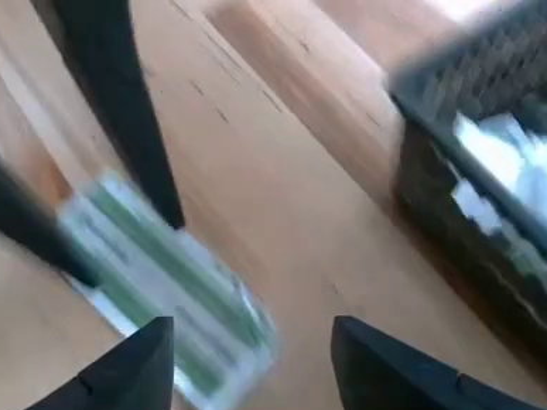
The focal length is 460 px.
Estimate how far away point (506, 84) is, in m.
0.151
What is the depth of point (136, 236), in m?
0.161
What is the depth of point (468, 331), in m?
0.149
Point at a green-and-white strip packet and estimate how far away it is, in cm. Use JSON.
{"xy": [166, 277], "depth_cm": 15.6}
